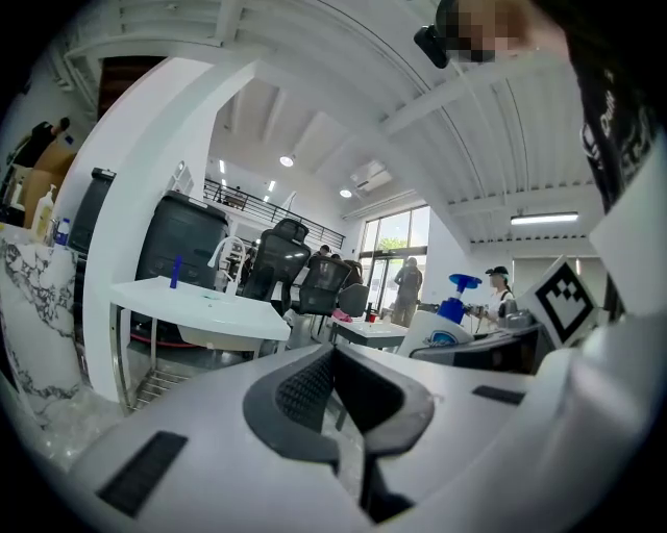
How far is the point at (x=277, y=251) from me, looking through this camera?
roughly 1.21 m

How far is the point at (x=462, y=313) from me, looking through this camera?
roughly 0.15 m

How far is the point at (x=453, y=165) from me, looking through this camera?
roughly 1.60 m

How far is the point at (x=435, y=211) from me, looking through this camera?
roughly 2.42 m

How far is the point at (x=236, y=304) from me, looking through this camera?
roughly 0.75 m

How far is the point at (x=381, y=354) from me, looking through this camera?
roughly 0.09 m

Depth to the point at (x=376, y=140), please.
roughly 1.47 m

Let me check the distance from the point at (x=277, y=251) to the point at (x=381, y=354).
roughly 1.23 m

